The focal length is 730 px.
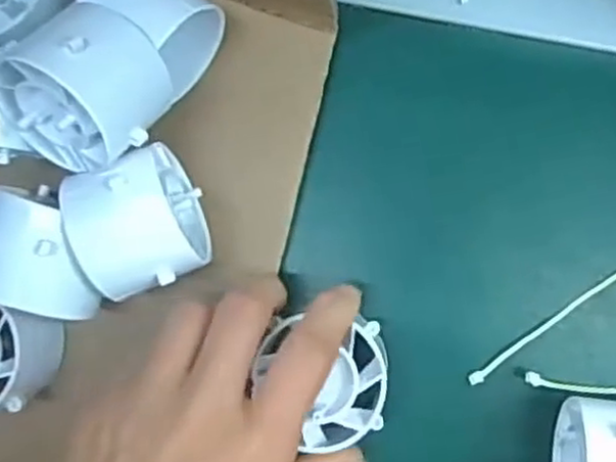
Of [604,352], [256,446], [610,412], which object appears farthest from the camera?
[604,352]

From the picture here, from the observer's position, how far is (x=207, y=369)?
0.239m

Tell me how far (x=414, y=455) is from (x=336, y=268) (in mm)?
84

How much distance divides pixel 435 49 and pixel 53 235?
6.71 inches

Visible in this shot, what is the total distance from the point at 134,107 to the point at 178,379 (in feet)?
0.296

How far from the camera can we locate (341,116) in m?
0.305

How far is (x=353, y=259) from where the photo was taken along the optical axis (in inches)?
12.19

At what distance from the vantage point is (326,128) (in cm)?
30.4

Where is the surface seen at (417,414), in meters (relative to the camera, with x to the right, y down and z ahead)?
(0.046, 0.075, 0.308)

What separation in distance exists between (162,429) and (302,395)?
0.043 m

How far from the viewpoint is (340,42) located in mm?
300

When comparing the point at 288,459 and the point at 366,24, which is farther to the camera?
the point at 366,24

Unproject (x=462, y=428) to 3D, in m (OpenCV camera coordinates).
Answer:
(0.064, 0.081, 0.306)

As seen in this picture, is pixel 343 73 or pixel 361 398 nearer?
pixel 361 398

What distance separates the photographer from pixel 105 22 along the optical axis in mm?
241

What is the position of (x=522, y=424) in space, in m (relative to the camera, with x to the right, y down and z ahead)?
(0.088, 0.078, 0.299)

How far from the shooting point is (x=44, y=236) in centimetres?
25.4

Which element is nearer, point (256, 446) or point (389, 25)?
point (256, 446)

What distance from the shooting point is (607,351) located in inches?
11.55

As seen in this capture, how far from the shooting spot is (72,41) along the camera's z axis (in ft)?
0.757

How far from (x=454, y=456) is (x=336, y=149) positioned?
0.446ft

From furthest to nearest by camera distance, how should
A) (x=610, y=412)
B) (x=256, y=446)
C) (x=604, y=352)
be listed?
(x=604, y=352) > (x=610, y=412) > (x=256, y=446)

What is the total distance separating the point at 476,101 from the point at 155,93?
141mm
